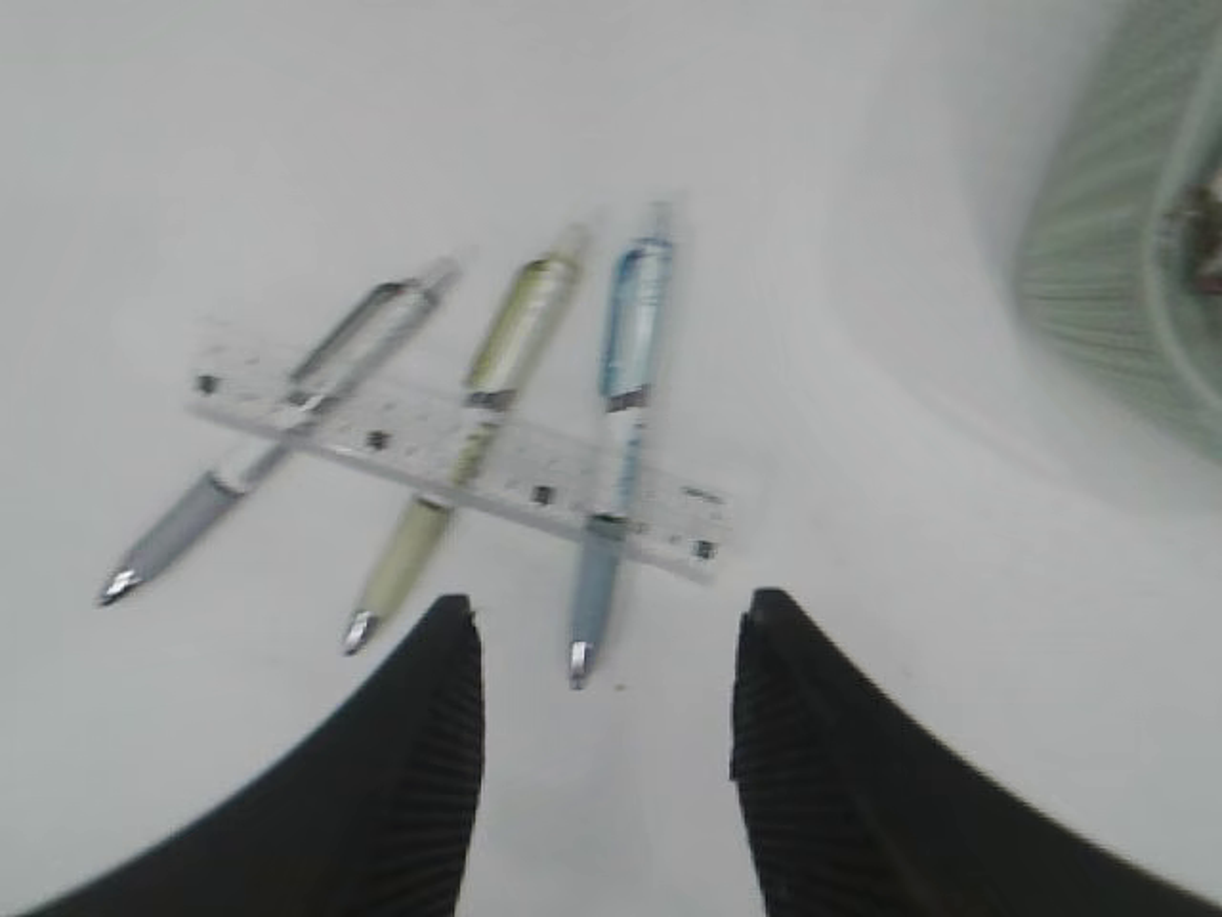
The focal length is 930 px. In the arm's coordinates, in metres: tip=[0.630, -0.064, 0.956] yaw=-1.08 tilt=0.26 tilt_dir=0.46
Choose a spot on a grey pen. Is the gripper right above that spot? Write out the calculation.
Grey pen: at (396, 306)
Spot straight below the gripper: (591, 416)
Offset right in the picture ≈ -0.057 m
Offset up in the picture ≈ 0.034 m
Picture right, in the arm's axes = (cos(yaw), sin(yaw)) = (cos(-1.08), sin(-1.08)) = (0.471, -0.882)
Picture up, in the arm's axes = (-sin(yaw), cos(yaw)) = (0.882, 0.471)
Move = offset right · picture right + offset up · picture up = -0.057 · (0.471, -0.882) + 0.034 · (0.882, 0.471) = (0.003, 0.066) m
New position = tip + move = (0.630, -0.064) + (0.003, 0.066) = (0.633, 0.002) m
Distance to move = √(0.003² + 0.066²) = 0.066 m
Lined up (within 0.02 m)? 0.066 ≥ 0.02, so no
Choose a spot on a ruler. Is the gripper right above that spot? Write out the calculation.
Ruler: at (396, 430)
Spot straight below the gripper: (591, 416)
Offset right in the picture ≈ -0.059 m
Offset up in the picture ≈ -0.004 m
Picture right, in the arm's axes = (cos(yaw), sin(yaw)) = (cos(-1.08), sin(-1.08)) = (0.471, -0.882)
Picture up, in the arm's axes = (-sin(yaw), cos(yaw)) = (0.882, 0.471)
Move = offset right · picture right + offset up · picture up = -0.059 · (0.471, -0.882) + (-0.004) · (0.882, 0.471) = (-0.031, 0.050) m
New position = tip + move = (0.630, -0.064) + (-0.031, 0.050) = (0.599, -0.014) m
Distance to move = √((-0.031)² + 0.050²) = 0.059 m
Lined up (within 0.02 m)? 0.059 ≥ 0.02, so no
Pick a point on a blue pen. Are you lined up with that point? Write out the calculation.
Blue pen: at (642, 272)
Spot straight below the gripper: (591, 416)
Offset right in the picture ≈ 0.016 m
Offset up in the picture ≈ 0.044 m
Picture right, in the arm's axes = (cos(yaw), sin(yaw)) = (cos(-1.08), sin(-1.08)) = (0.471, -0.882)
Picture up, in the arm's axes = (-sin(yaw), cos(yaw)) = (0.882, 0.471)
Move = offset right · picture right + offset up · picture up = 0.016 · (0.471, -0.882) + 0.044 · (0.882, 0.471) = (0.046, 0.007) m
New position = tip + move = (0.630, -0.064) + (0.046, 0.007) = (0.676, -0.057) m
Distance to move = √(0.046² + 0.007²) = 0.047 m
Lined up (within 0.02 m)? 0.047 ≥ 0.02, so no
